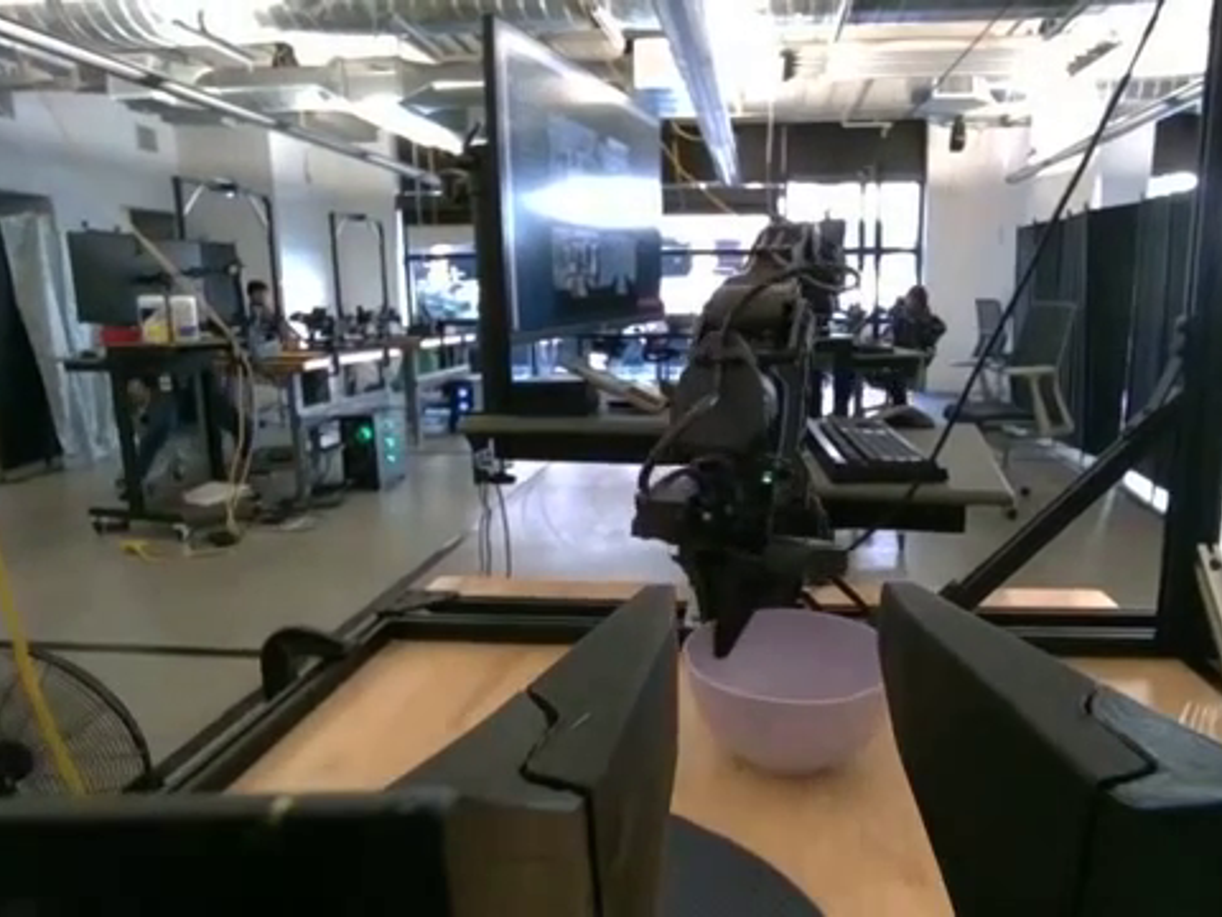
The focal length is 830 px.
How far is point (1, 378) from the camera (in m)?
4.832
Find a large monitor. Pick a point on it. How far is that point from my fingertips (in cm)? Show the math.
Where the fingertips would meet: pixel (773, 611), depth ≈ 11.0 cm
Large monitor: pixel (574, 141), depth ≈ 126.9 cm
Ahead = object depth - fingertip depth = 126.9 - 11.0 = 115.9 cm
Right of the fingertips ≈ -19.9 cm
Down from the fingertips ≈ -52.2 cm
Total distance = √(ahead² + right² + down²) = √(115.9² + (-19.9)² + (-52.2)²) = 128.7 cm
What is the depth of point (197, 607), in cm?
316.8
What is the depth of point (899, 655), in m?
0.097
